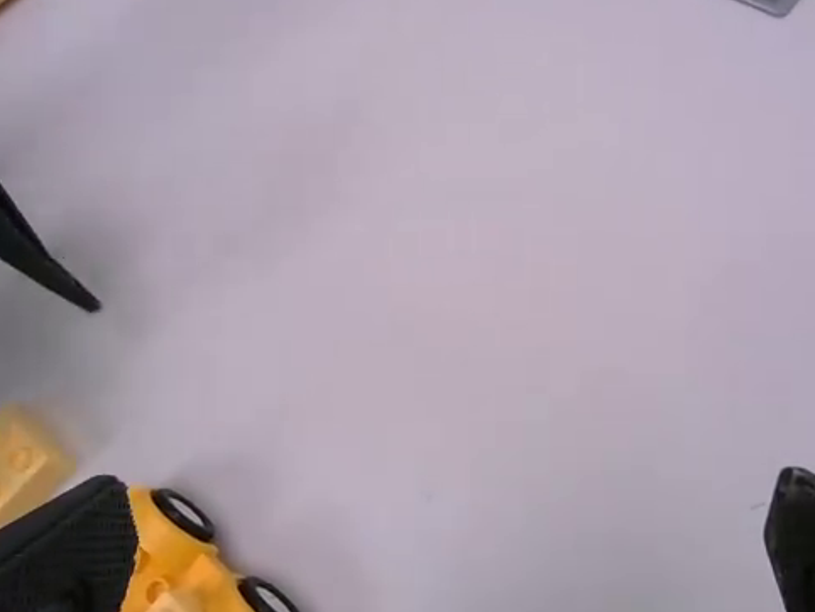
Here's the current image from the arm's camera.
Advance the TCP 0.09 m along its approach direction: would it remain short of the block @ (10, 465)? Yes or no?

Yes.

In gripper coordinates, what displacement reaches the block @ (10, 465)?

Left: 0.167 m, then down: 0.106 m, then forward: 0.123 m.

